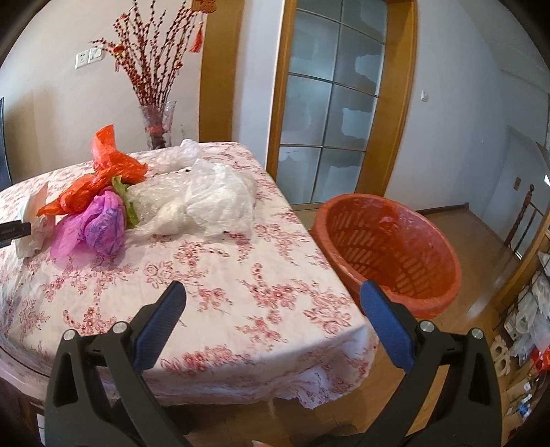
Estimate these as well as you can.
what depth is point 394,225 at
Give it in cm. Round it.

approx. 41 centimeters

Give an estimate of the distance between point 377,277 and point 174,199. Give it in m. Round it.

approx. 0.48 meters

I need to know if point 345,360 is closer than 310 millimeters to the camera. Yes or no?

yes

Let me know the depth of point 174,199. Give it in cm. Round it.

approx. 25 centimeters

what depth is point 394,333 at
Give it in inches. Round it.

approx. 3 inches

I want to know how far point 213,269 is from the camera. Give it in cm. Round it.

approx. 21 centimeters

